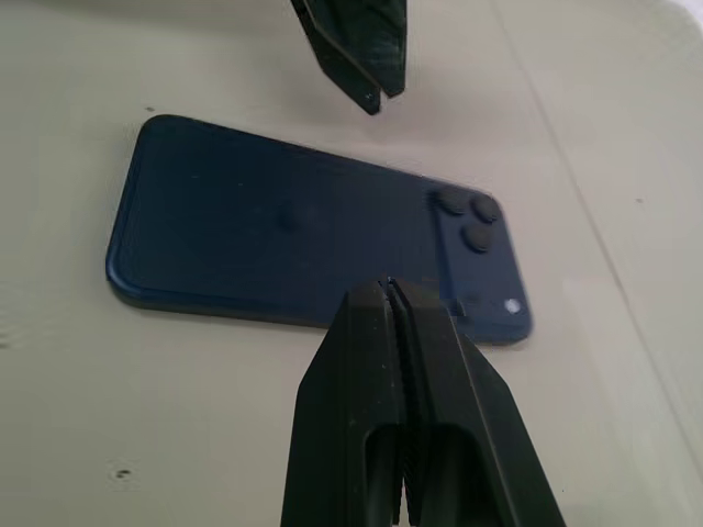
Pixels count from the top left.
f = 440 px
(1) Estimate how far pixel [162, 121] lies from pixel [85, 190] in the physical scene. [centimeters] Round it. Digits only.
Solution: 4
(2) Checking: how far is pixel [283, 212] from my camera right now? [centimeters] Round it. Digits only.
Solution: 16
(3) What depth does the camera see pixel [89, 307] at? [centimeters] Round it. Digits only.
Solution: 13
(4) How far is pixel [301, 315] from where the picture was taken? [centimeters] Round it. Digits only.
Solution: 14
(5) What is the depth value of pixel [85, 190]? [centimeters] Round it. Digits only.
Solution: 14
